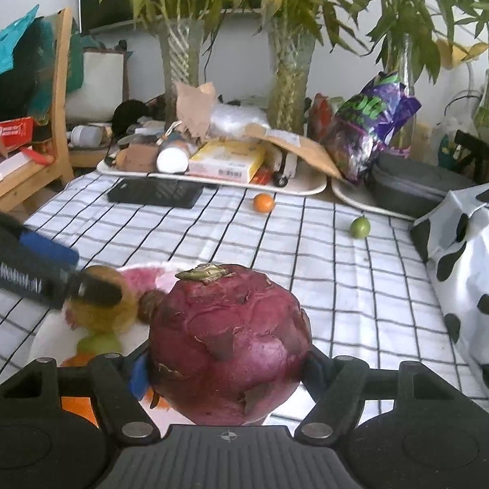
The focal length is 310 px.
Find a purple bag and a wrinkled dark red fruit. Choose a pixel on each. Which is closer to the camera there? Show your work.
Purple bag: pixel (366, 122), depth ≈ 41.9 cm
Wrinkled dark red fruit: pixel (231, 337), depth ≈ 9.7 cm
Comparison: 9.7 < 41.9
Closer to the camera: wrinkled dark red fruit
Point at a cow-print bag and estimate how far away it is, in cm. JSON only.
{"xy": [487, 245], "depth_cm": 26.4}
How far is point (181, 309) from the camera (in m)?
0.107
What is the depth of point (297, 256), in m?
0.351
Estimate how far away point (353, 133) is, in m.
0.439
